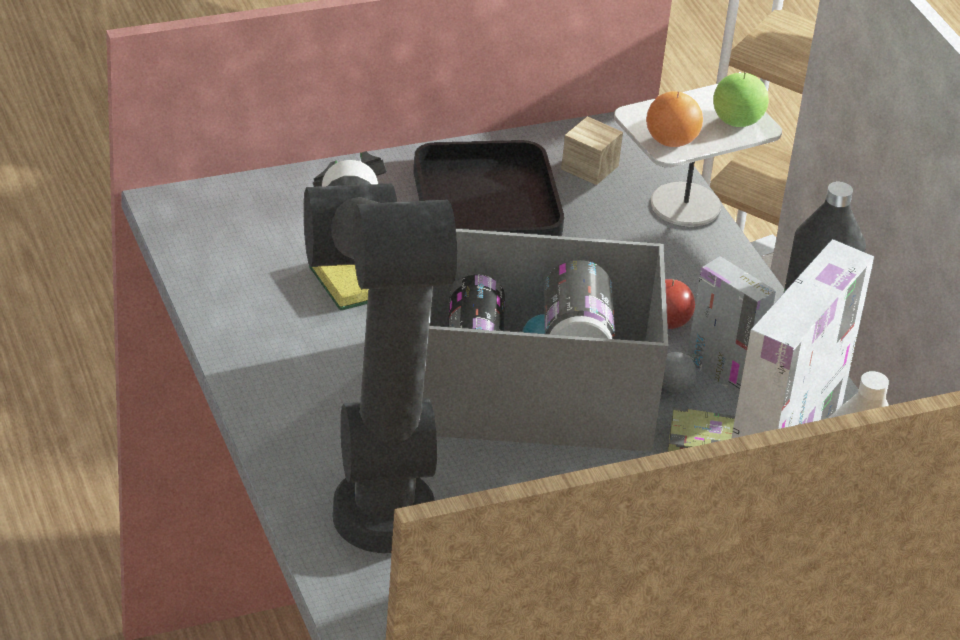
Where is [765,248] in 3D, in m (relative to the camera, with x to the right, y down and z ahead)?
(0.536, -0.134, 4.717)

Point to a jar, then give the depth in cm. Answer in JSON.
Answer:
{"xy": [579, 301], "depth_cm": 304.6}

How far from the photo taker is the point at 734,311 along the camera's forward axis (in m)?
3.13

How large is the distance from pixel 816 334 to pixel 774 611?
0.34 metres

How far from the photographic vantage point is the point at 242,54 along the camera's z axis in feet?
11.04

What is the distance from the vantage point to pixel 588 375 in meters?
3.02

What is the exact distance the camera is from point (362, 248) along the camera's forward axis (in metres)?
2.65

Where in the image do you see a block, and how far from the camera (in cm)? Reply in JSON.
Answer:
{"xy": [591, 150], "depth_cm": 349.3}

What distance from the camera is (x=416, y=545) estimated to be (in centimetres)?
241.2

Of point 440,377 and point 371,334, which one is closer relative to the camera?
point 371,334

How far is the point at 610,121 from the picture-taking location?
3645 mm

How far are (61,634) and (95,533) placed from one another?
23.3 centimetres

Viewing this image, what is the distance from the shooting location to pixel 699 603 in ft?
8.62

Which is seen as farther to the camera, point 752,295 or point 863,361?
point 863,361

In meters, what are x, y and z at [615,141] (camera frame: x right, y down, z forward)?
(0.189, -0.250, 3.513)

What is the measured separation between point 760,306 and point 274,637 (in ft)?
4.10

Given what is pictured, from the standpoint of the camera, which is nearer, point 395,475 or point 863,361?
point 395,475

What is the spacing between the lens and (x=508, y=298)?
3.20 m

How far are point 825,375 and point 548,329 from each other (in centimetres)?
34.2
